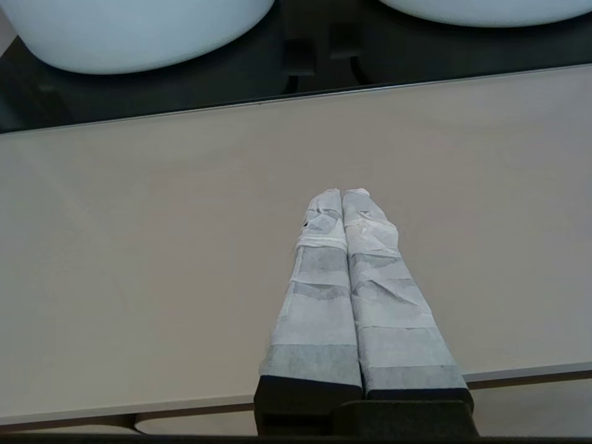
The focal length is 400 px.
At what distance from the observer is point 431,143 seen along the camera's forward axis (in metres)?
0.324

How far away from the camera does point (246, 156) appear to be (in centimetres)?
34.0

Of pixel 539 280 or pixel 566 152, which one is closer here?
pixel 539 280

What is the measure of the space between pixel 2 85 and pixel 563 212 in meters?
0.578

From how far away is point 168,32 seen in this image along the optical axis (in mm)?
406

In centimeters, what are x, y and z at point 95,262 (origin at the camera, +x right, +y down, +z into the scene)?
(-14.2, 2.9, 28.9)

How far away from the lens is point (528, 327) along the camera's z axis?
221mm

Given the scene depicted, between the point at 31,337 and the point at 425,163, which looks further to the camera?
the point at 425,163

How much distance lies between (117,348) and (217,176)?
0.485 ft

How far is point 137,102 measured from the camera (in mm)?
413

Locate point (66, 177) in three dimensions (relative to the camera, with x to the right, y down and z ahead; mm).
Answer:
(-198, -39, 353)

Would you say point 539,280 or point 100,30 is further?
point 100,30

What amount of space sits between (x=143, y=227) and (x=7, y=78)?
1.093 ft

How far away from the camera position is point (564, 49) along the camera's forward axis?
383 mm

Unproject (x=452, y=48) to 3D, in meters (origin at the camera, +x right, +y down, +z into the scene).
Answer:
(0.160, -0.178, 0.407)

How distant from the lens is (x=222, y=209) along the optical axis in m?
0.306

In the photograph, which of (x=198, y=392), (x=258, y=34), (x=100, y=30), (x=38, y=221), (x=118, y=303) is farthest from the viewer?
(x=258, y=34)

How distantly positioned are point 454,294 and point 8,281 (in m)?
0.304

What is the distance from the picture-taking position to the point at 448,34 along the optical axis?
42.4 centimetres

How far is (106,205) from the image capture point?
1.067ft

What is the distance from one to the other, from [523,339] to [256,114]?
28.0 centimetres

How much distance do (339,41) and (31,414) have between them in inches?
16.65

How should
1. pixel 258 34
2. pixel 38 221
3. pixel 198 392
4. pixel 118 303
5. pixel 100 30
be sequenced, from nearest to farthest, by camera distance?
pixel 198 392
pixel 118 303
pixel 38 221
pixel 100 30
pixel 258 34
